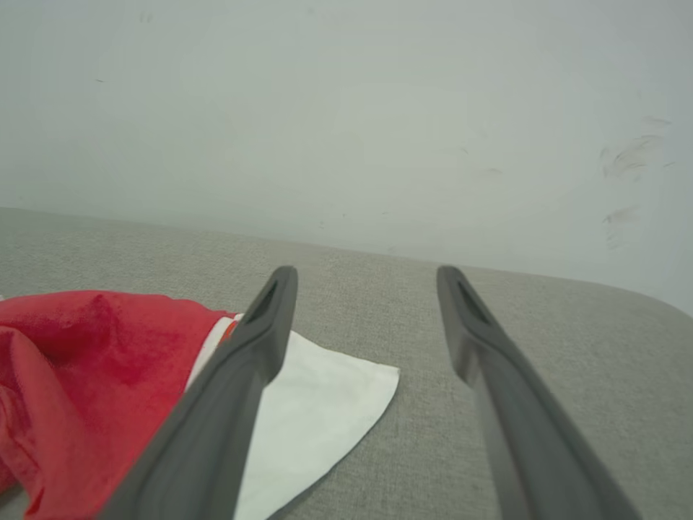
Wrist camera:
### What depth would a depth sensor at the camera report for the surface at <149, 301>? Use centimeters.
About 24.3 centimetres.

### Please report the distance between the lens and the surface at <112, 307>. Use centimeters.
About 23.1 centimetres.

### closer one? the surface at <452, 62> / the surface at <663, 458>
The surface at <663, 458>.

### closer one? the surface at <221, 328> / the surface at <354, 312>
The surface at <221, 328>.

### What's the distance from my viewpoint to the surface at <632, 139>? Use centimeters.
About 46.5 centimetres.

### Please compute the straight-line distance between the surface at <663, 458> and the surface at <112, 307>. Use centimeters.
About 36.4 centimetres.

